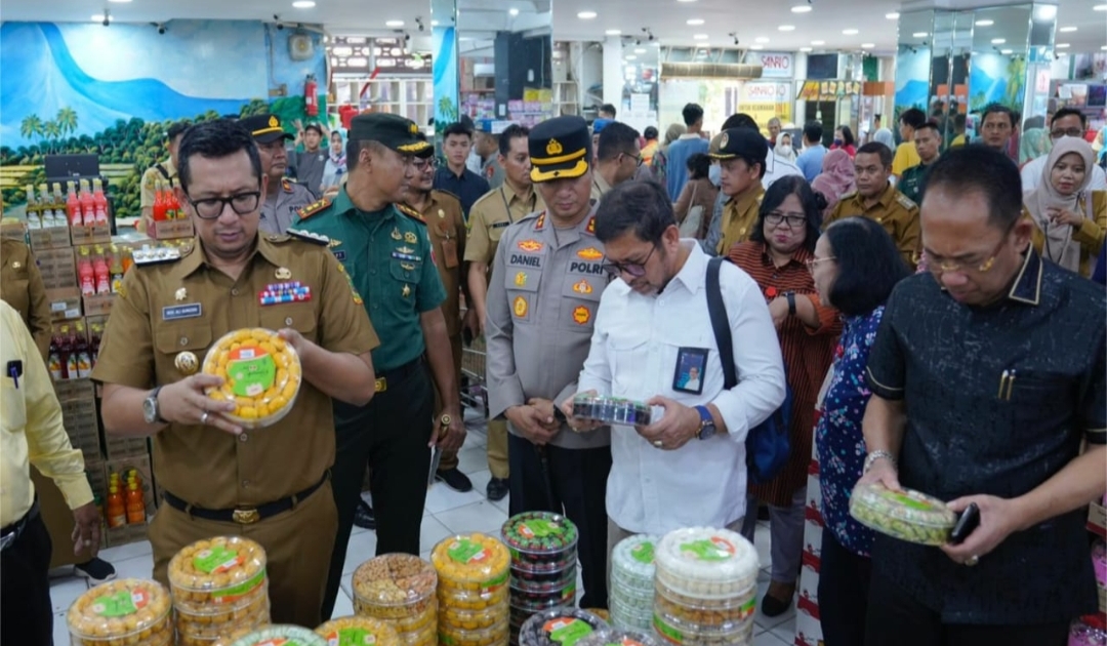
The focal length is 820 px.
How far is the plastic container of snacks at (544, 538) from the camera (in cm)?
179.0
